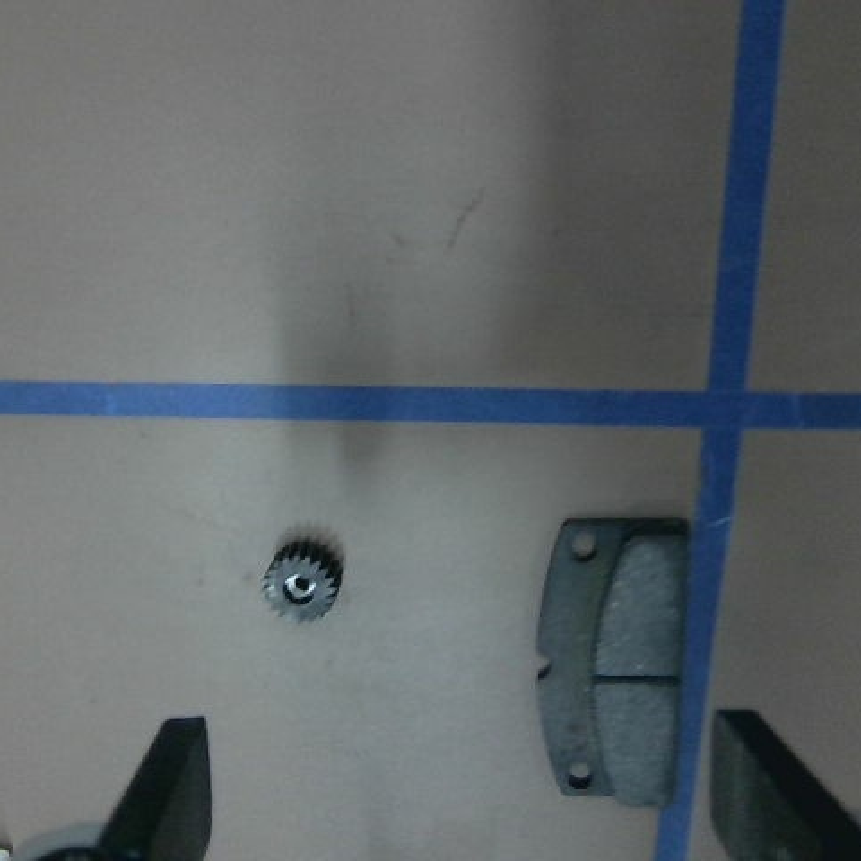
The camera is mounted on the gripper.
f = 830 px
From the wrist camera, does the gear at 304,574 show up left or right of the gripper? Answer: The answer is left.
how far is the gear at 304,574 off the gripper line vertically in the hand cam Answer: Go 0.4cm up.
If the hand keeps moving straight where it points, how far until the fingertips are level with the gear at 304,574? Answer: 9.7cm in the pointing direction.
